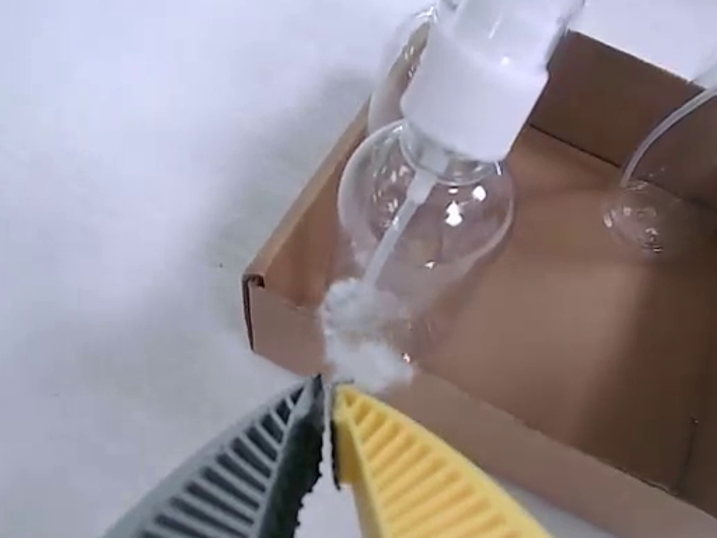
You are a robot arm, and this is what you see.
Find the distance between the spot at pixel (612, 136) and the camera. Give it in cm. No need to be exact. 27cm
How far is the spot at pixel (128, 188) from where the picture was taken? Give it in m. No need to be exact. 0.25m
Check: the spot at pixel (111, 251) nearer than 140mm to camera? no
